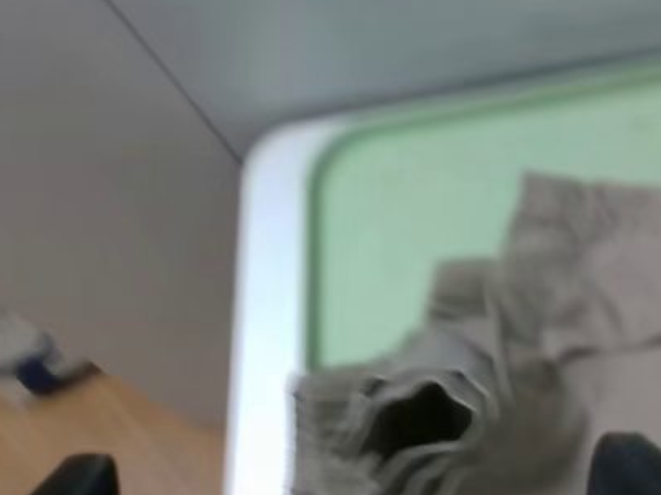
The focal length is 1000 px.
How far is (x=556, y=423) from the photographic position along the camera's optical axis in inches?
15.26

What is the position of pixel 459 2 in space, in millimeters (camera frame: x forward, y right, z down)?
(476, 61, -115)

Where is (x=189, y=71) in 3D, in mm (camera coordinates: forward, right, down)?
(548, -77, -96)

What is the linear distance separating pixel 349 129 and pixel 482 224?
0.097 meters

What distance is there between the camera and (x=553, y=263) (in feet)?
1.370

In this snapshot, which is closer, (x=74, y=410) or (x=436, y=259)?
(x=436, y=259)

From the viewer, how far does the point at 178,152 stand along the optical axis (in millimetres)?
638

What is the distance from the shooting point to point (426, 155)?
1.680 feet

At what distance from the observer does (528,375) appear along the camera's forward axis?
38.6cm

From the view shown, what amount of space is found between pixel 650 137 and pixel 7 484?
128.5cm

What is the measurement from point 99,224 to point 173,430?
2.461 ft

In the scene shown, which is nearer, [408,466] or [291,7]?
[408,466]

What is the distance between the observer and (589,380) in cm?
39.5

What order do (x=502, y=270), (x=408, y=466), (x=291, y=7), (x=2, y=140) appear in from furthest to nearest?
1. (x=2, y=140)
2. (x=291, y=7)
3. (x=502, y=270)
4. (x=408, y=466)

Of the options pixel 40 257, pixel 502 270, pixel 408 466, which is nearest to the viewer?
pixel 408 466

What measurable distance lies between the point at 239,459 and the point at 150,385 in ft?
2.187

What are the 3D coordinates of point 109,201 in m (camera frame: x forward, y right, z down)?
(0.718, -0.159, -0.033)

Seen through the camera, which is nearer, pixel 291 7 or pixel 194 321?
pixel 291 7

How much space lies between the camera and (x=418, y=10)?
1.589 ft

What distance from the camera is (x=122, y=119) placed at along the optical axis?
1.996 ft

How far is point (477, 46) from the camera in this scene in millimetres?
504

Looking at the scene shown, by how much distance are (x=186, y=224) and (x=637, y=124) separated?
0.375m

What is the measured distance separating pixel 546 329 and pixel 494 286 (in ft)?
0.092
